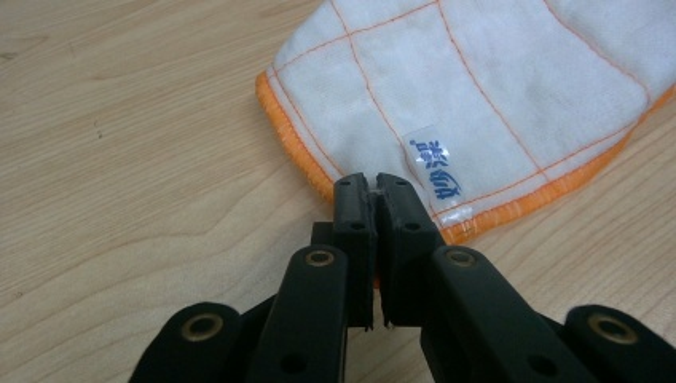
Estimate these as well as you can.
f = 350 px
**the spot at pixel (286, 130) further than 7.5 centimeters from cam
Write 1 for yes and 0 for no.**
1

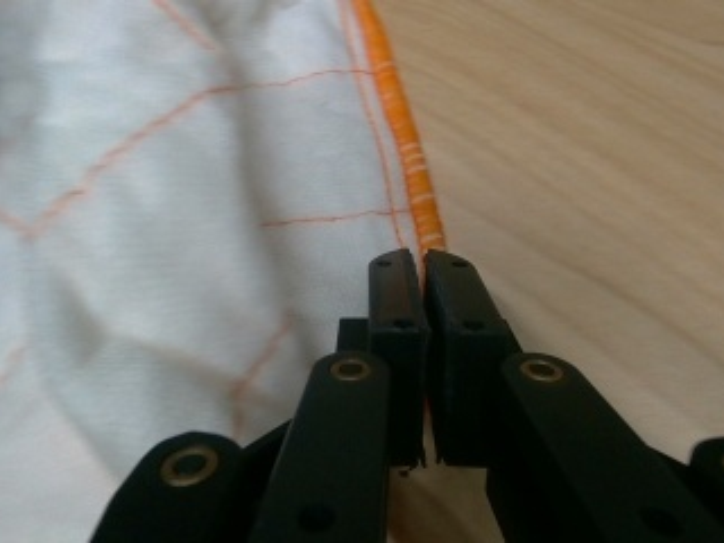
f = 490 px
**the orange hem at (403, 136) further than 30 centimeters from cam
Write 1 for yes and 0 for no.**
0

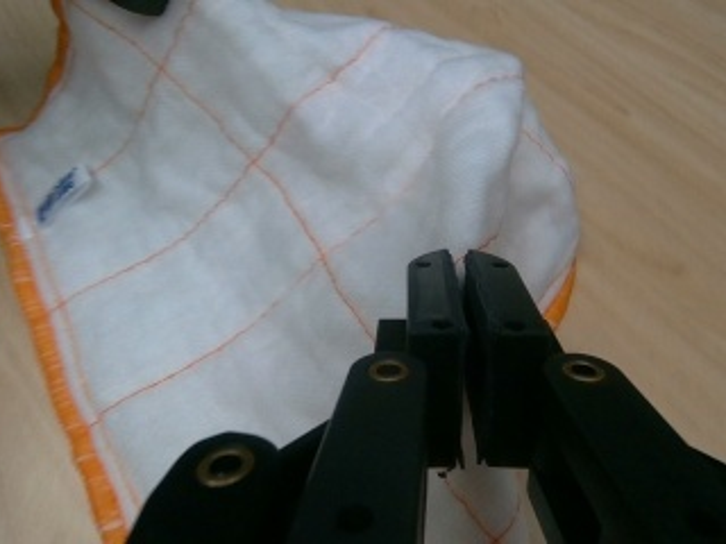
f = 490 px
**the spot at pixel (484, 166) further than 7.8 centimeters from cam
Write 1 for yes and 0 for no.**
1

